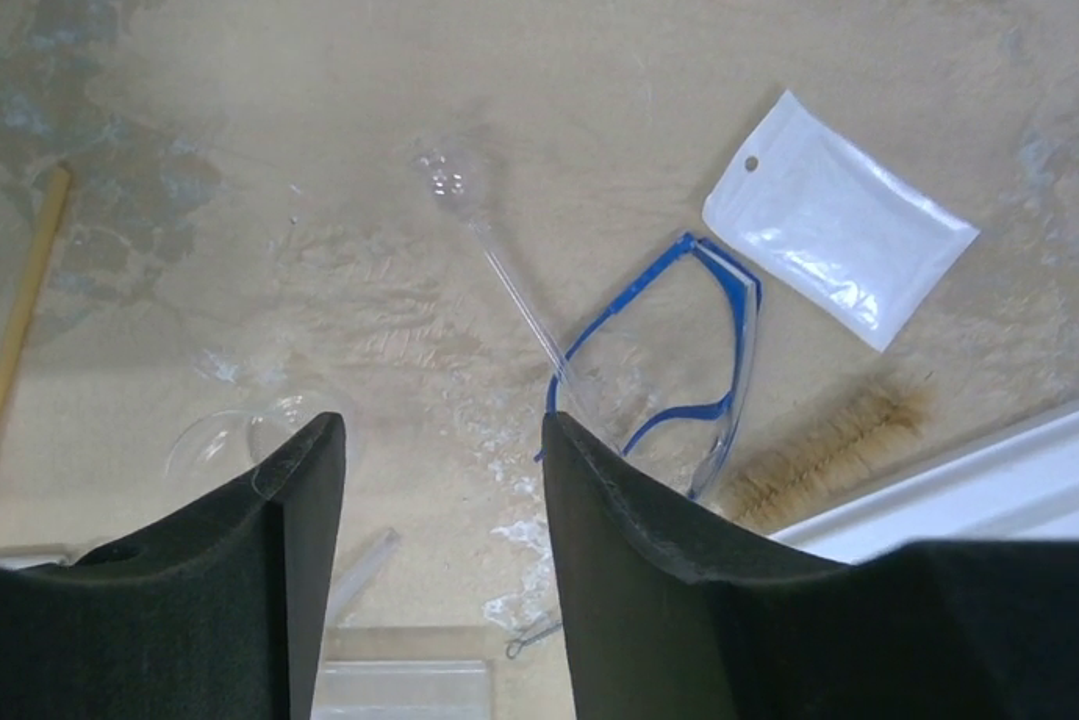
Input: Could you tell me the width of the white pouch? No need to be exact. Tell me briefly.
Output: My estimate is 58 millimetres.
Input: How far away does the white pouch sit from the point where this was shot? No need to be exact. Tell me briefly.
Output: Approximately 270 millimetres.
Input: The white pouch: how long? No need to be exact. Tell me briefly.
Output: It's about 96 millimetres long.
